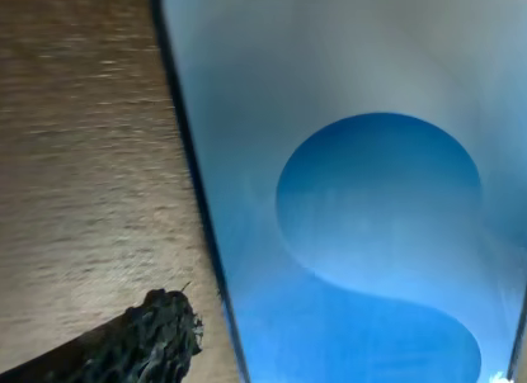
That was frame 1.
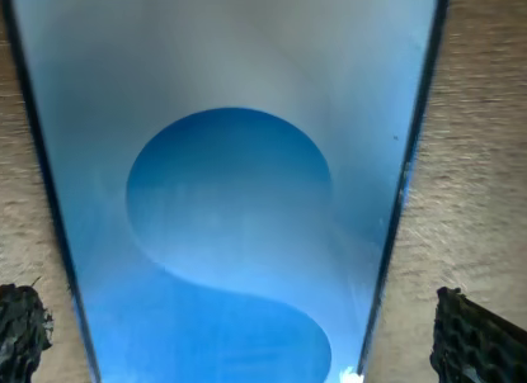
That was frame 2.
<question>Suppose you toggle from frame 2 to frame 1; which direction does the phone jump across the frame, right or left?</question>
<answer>right</answer>
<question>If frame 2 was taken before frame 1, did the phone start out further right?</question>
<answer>no</answer>
